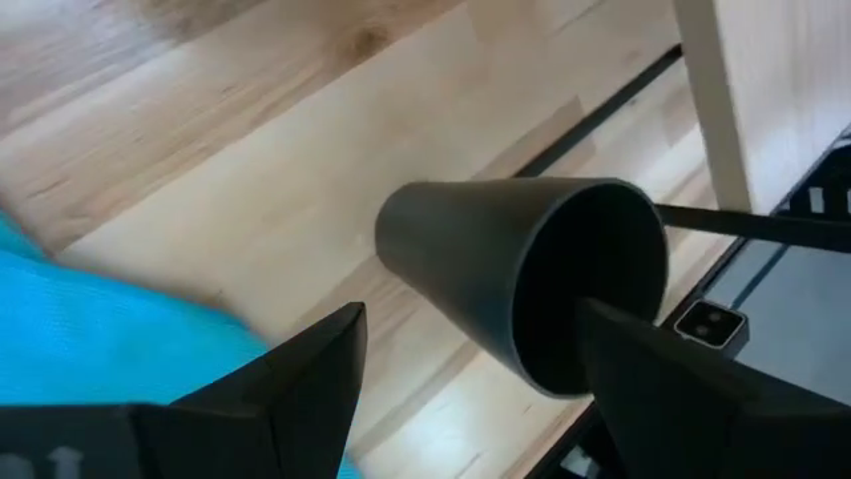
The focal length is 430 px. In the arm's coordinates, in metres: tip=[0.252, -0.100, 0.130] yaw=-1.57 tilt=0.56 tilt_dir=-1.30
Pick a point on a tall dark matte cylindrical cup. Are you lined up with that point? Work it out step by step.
Tall dark matte cylindrical cup: pixel (507, 246)
Where the gripper would land: (315, 235)
Offset right in the picture ~ 0.024 m
Offset up in the picture ~ 0.013 m (measured parallel to the ground, though from here the point appears below the landing spot)
Picture right, in the arm's axes = (cos(yaw), sin(yaw)) = (cos(-1.57), sin(-1.57)) = (0.001, -1.000)
Picture up, in the arm's axes = (-sin(yaw), cos(yaw)) = (1.000, 0.001)
Move = offset right * picture right + offset up * picture up = 0.024 * (0.001, -1.000) + 0.013 * (1.000, 0.001) = (0.013, -0.024) m
New position = tip + move = (0.252, -0.100) + (0.013, -0.024) = (0.265, -0.124) m
Length of the move = sqrt(0.013**2 + (-0.024)**2) = 0.027 m
Lined up (within 0.02 m)? 0.027 >= 0.02, so no
